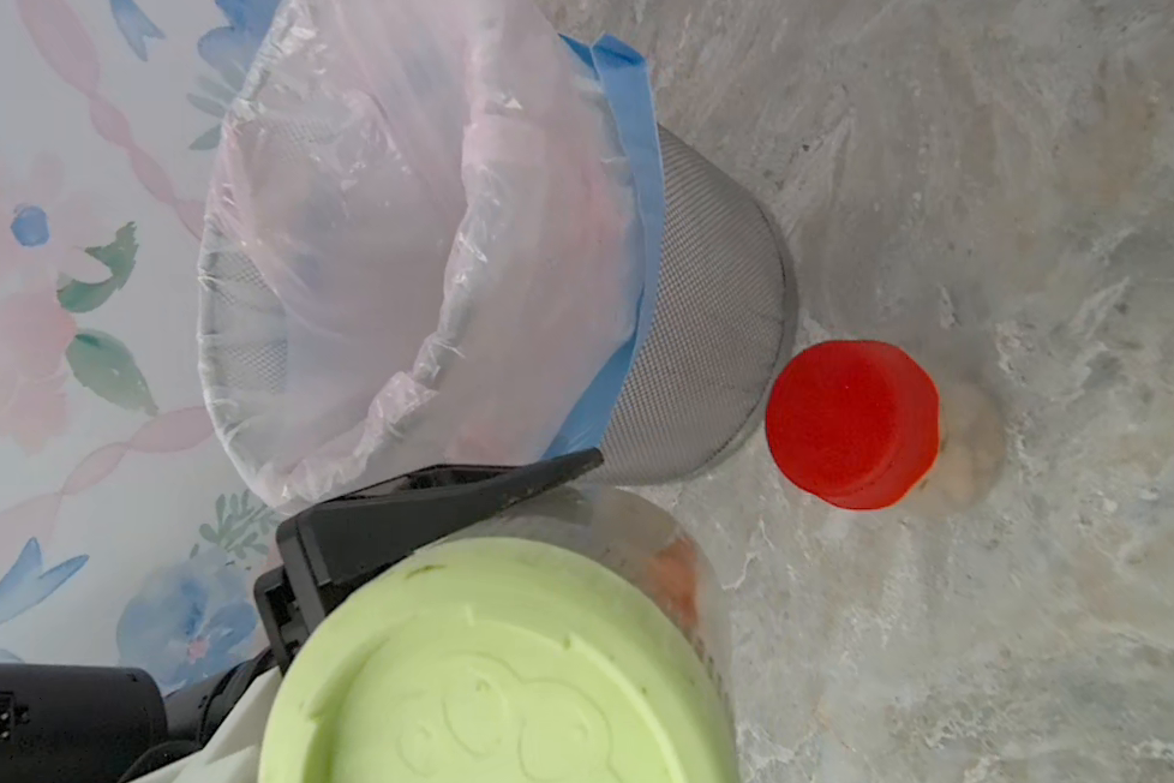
Measured from the camera, the red lid seen at [851, 401] is 35.0 centimetres away.
The span of the red lid seen at [851, 401] from edge to edge is 7.2 centimetres.
